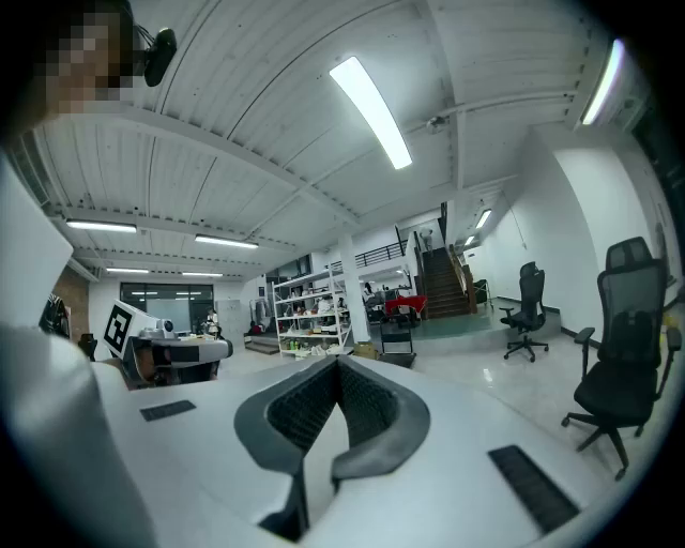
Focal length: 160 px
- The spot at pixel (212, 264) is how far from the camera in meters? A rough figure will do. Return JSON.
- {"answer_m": 4.2}
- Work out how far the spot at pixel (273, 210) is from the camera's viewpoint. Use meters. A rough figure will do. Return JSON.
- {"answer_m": 2.5}
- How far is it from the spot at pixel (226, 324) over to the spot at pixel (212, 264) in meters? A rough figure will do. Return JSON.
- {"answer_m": 2.4}
